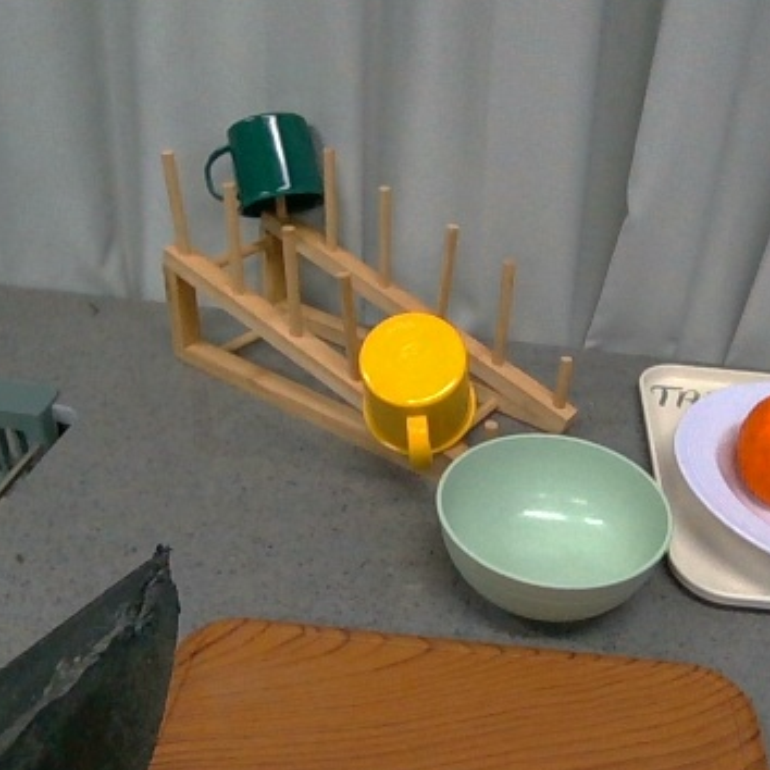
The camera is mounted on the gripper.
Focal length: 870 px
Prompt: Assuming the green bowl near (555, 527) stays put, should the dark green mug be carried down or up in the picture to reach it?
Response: Down.

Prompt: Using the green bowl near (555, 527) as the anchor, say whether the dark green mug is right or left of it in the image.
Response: Left.

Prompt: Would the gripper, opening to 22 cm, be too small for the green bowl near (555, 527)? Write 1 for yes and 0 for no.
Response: 0

